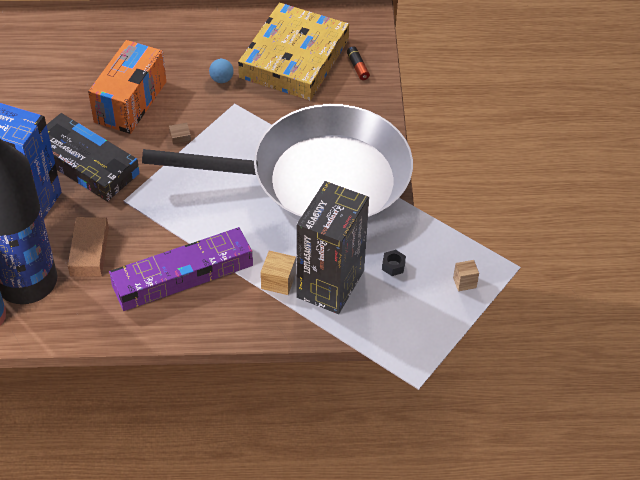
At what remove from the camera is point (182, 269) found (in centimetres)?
174.7

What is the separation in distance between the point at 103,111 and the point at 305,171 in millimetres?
334

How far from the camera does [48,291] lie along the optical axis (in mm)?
1762

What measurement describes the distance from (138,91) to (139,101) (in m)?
0.021

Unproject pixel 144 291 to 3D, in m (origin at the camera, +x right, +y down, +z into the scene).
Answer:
(-0.245, 0.072, 1.732)

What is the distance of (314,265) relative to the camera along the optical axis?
1.685 meters

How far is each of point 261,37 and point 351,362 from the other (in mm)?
875

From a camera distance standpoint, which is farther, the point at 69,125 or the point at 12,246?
the point at 69,125

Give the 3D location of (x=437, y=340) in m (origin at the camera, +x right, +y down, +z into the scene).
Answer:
(0.163, 0.140, 1.722)

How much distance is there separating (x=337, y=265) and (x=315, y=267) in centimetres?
4.0

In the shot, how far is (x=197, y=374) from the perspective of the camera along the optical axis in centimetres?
264.3

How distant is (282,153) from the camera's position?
6.336 ft

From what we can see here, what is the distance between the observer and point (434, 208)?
115.83 inches

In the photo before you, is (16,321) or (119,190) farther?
(119,190)

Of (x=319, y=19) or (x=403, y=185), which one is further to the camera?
(x=319, y=19)

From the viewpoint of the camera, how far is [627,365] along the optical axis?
267.3 cm

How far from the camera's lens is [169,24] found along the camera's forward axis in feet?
6.974
